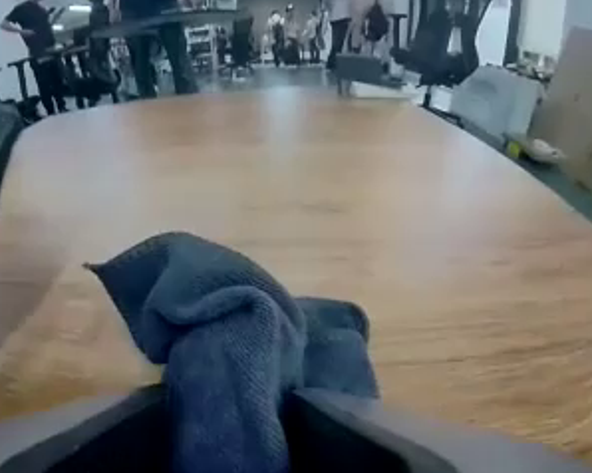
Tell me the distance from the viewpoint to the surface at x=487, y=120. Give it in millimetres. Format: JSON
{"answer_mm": 2242}
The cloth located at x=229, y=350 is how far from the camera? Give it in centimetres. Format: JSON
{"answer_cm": 8.9}
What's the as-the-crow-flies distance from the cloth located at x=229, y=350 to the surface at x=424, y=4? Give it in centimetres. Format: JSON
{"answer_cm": 222.1}
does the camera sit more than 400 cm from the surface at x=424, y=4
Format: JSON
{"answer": false}
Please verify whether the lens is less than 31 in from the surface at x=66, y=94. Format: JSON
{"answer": false}
